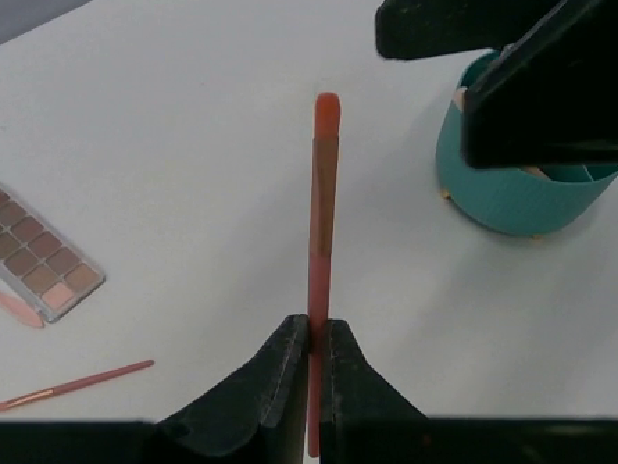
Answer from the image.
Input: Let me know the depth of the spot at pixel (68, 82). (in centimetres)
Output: 52.4
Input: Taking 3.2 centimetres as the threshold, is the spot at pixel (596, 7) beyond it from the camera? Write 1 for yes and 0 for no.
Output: 1
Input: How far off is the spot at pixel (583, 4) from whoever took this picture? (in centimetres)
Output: 7.6
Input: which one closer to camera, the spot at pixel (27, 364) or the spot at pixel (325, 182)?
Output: spot at pixel (325, 182)
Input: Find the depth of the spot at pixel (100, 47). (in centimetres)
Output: 55.2
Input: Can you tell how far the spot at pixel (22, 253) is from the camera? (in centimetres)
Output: 42.0
